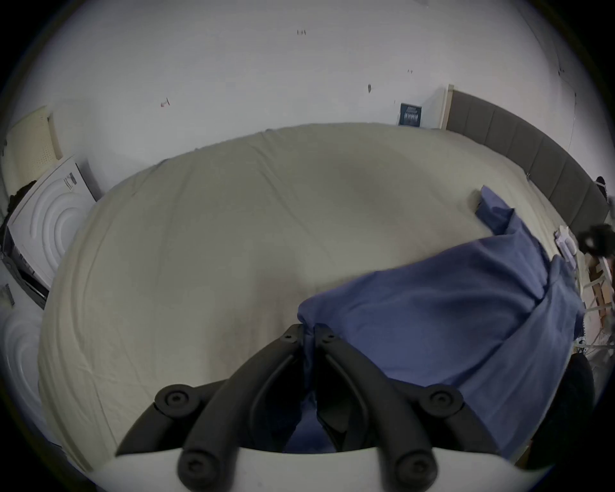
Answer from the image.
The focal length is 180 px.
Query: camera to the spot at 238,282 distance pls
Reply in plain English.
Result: The camera is separated from the spot at 238,282 by 186 mm.
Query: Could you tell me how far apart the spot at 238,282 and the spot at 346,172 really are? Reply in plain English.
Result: The 3D distance between the spot at 238,282 and the spot at 346,172 comes to 278 mm.
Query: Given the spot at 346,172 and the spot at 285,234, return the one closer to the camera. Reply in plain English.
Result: Of the spot at 346,172 and the spot at 285,234, the lower depth value goes to the spot at 285,234.
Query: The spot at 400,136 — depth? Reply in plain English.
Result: As far as I can tell, the spot at 400,136 is 549 mm from the camera.
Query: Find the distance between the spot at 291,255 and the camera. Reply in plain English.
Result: The distance between the lens and the spot at 291,255 is 206 mm.
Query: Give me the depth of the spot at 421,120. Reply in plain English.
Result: The spot at 421,120 sits 825 mm from the camera.
